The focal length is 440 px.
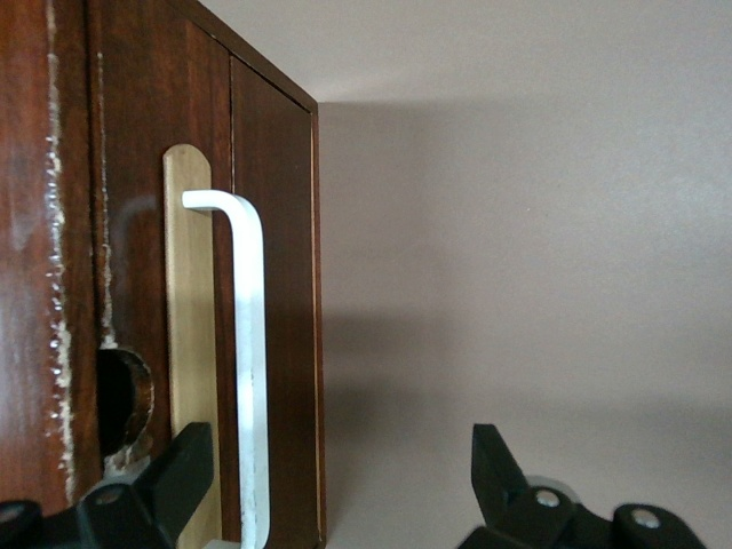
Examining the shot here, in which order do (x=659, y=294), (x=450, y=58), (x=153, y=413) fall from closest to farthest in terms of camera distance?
(x=153, y=413), (x=659, y=294), (x=450, y=58)

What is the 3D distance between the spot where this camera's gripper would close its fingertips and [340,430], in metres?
0.19

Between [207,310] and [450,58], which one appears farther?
[450,58]

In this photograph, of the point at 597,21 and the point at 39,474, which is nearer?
the point at 39,474

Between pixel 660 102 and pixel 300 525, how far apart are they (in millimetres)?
364

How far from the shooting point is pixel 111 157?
6.15 inches

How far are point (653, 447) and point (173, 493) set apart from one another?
0.934 feet

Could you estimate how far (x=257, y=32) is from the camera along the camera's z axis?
1.141ft

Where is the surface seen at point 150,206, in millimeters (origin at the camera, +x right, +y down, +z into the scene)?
(-86, -29, 174)

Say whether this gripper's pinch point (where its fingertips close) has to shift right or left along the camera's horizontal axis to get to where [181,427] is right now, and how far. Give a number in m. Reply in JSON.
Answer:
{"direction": "left", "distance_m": 0.069}

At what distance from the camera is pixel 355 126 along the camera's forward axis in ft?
1.08

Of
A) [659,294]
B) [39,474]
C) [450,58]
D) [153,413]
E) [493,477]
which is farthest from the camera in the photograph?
[450,58]

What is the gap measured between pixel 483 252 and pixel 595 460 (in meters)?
0.15

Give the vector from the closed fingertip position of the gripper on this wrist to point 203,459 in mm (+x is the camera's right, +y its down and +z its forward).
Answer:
(-44, -4, -21)

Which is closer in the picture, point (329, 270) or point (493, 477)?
point (493, 477)

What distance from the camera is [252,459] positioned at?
0.18m

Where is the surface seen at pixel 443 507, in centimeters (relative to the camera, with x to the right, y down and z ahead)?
(5.3, 16.5, 32.0)

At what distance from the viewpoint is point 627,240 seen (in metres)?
0.28

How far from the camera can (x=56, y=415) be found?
0.467 feet

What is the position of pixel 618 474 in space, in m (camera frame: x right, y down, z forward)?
(0.161, 0.126, 0.284)

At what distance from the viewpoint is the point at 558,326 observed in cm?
29.2

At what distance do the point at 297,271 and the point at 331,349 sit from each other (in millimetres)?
72

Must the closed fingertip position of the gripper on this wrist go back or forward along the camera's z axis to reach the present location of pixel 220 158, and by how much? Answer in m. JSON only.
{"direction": "forward", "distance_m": 0.055}

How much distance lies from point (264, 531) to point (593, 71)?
320 mm

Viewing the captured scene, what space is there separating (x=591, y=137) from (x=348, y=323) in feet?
0.69

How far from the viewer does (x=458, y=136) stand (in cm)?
30.7

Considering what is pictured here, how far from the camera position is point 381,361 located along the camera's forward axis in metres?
0.33
